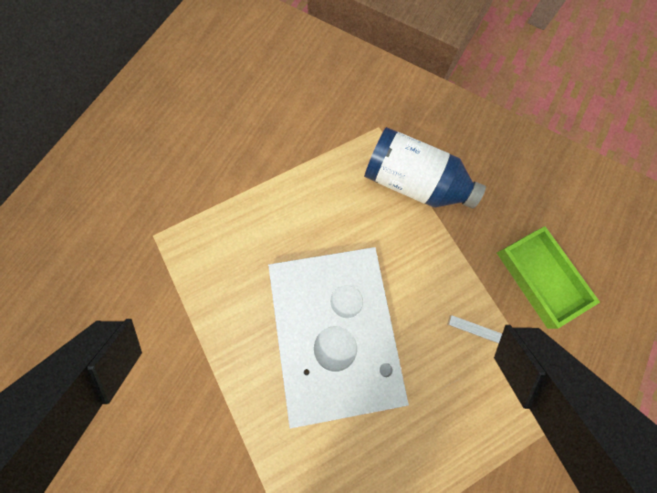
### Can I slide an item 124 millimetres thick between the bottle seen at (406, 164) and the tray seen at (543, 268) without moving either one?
no

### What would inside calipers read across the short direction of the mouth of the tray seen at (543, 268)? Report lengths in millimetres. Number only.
52

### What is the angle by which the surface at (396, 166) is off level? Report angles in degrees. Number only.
40

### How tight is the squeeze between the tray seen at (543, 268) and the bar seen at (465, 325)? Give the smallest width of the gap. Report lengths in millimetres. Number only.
53

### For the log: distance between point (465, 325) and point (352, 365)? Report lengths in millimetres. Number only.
140

